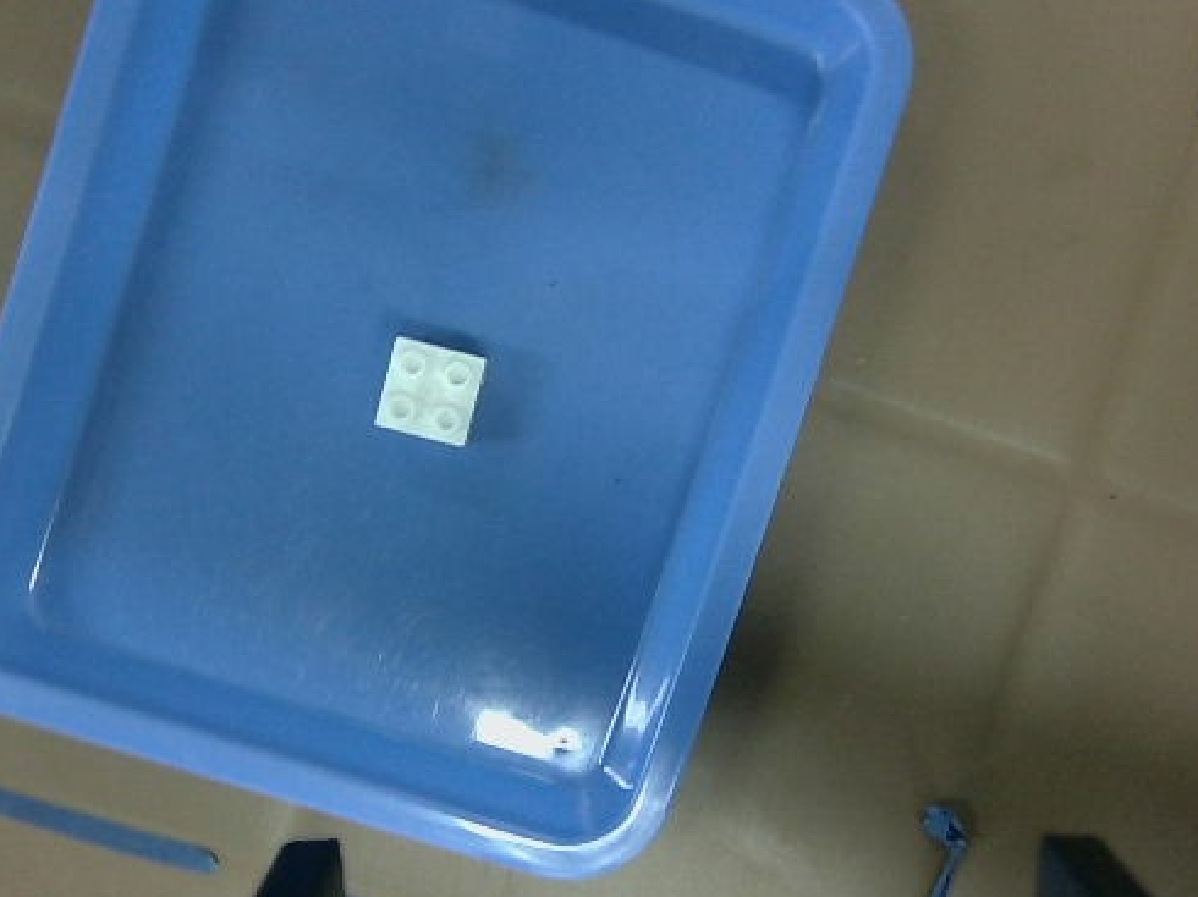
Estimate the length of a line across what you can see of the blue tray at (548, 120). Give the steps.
Physical size ≈ 26.1 cm
Opposite edges: (35, 213), (791, 442)
Size in the image = √((791 − 35)² + (442 − 213)²) = 790 px
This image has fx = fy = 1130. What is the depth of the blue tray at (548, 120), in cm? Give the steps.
Distance = focal length × physical size / size in the image = 1130 × 26.1 / 790 = 37.3 cm
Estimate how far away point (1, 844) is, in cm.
41.6
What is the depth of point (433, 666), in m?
0.419
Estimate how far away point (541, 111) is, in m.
0.409
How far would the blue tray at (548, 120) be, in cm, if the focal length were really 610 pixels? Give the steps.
Distance = focal length × physical size / size in the image = 610 × 26.1 / 790 = 20.2 cm
